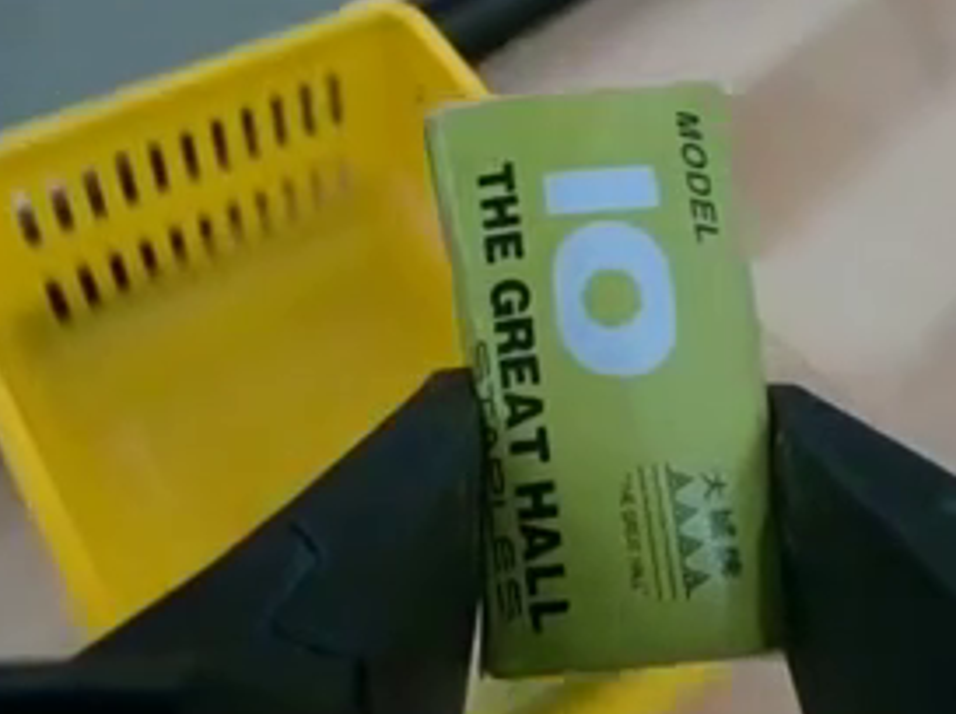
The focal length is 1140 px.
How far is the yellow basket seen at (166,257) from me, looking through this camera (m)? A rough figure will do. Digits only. 0.28
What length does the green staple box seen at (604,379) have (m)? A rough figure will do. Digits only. 0.05
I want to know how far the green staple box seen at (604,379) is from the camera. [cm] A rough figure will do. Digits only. 10
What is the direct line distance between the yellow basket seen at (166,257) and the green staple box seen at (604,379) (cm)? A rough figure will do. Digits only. 20
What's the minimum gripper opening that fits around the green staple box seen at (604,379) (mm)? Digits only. 25
